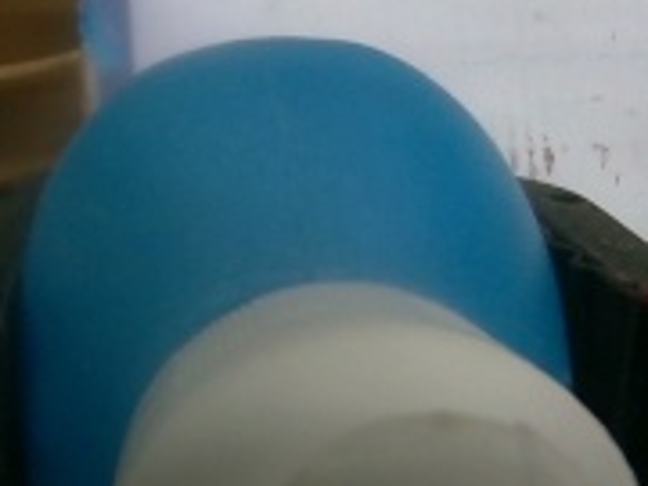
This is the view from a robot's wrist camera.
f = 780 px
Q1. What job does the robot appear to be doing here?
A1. Probably grasping or picking something up

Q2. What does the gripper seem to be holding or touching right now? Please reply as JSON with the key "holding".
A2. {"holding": "a rounded blue object with a white cap-like part, probably a bottle"}

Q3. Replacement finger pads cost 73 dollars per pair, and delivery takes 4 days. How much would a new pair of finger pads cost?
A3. 73 dollars

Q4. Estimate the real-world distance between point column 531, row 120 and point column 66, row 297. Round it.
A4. 48 cm.

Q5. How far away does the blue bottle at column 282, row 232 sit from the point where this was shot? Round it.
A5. 7 cm.

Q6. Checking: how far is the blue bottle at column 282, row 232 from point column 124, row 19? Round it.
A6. 40 cm.

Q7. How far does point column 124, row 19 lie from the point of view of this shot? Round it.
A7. 43 cm.

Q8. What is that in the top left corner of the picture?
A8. It is a blurry brown surface that might be cardboard or wood.

